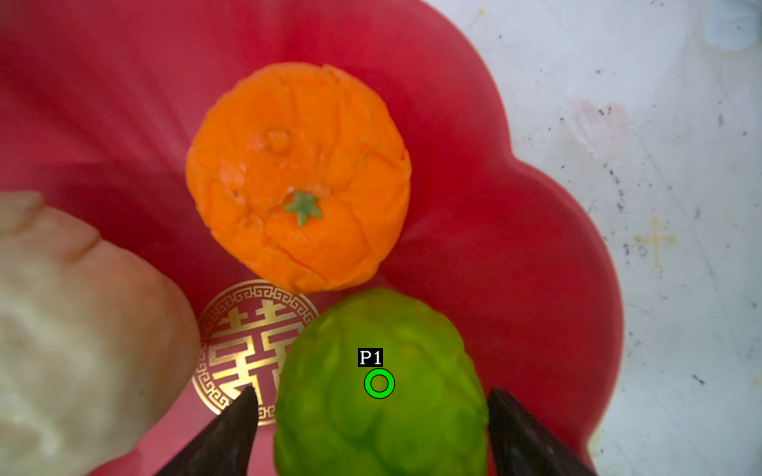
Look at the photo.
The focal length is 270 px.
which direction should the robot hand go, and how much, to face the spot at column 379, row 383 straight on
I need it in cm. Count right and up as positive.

(+0.2, +2.9)

